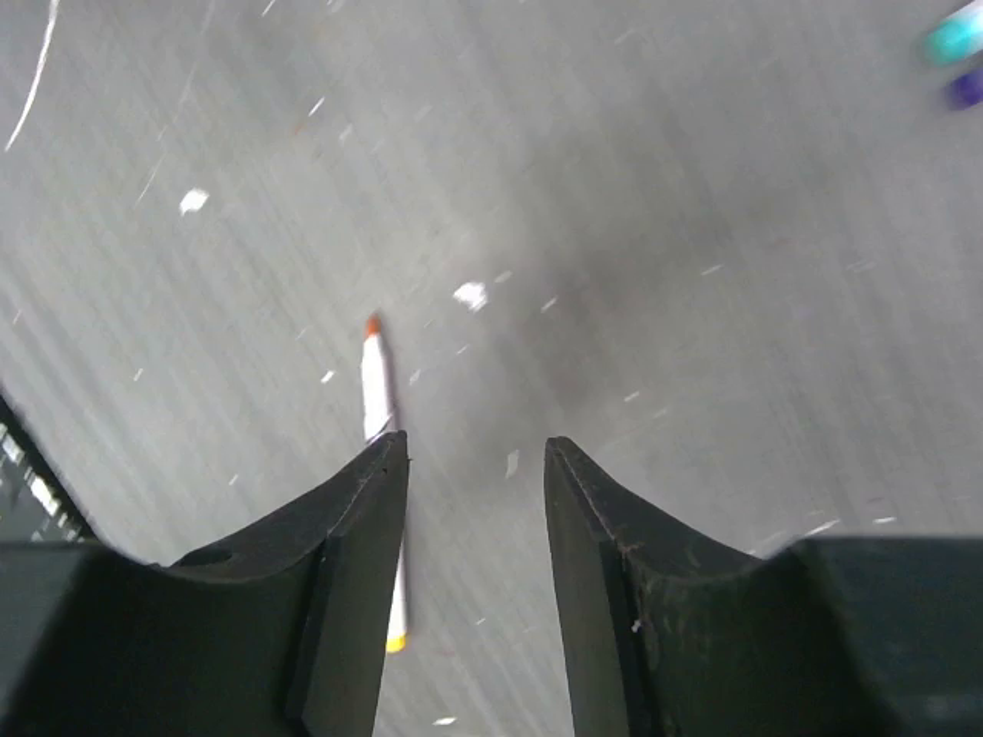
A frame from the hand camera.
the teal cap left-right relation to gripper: Right
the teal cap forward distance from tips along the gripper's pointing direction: 11cm
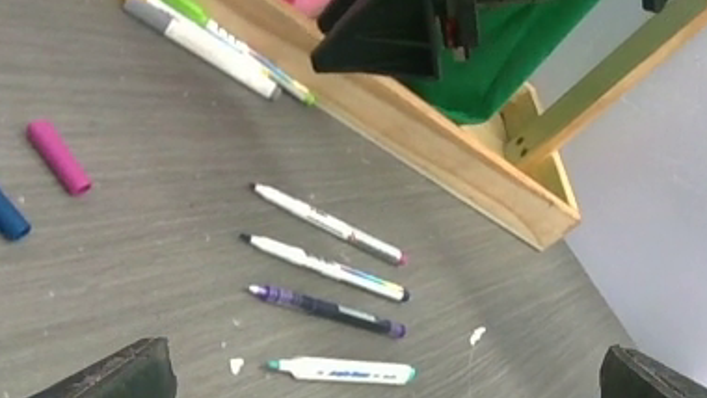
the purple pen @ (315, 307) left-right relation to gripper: Left
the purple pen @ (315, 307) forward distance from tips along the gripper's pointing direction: 18cm
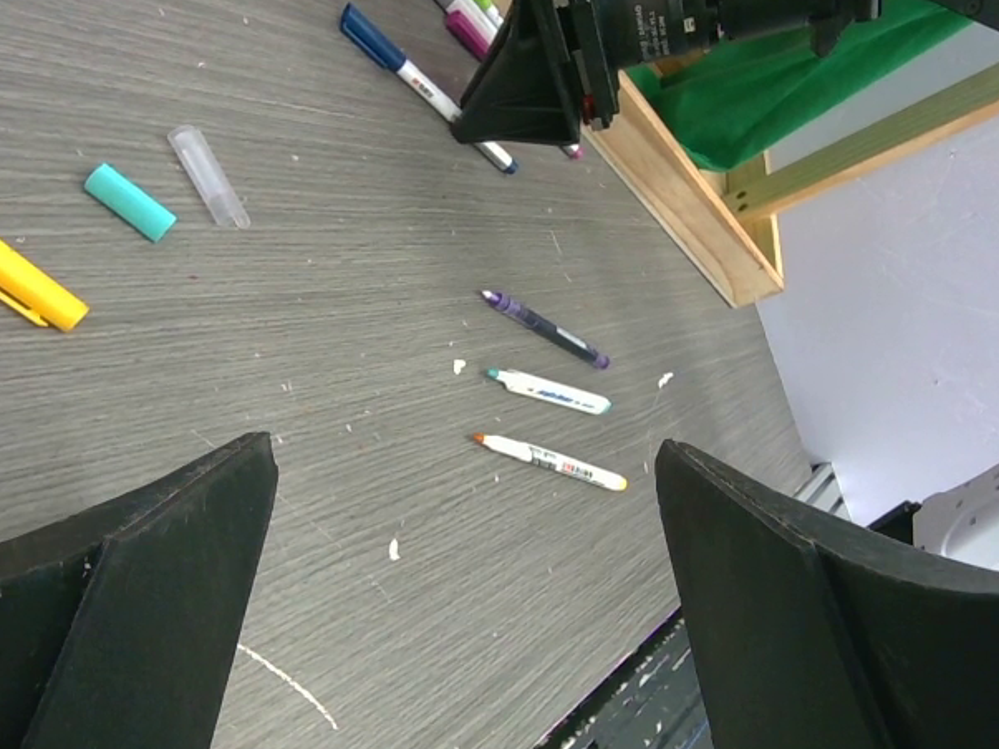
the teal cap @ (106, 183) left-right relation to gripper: Left
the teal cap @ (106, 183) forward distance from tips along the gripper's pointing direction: 12cm
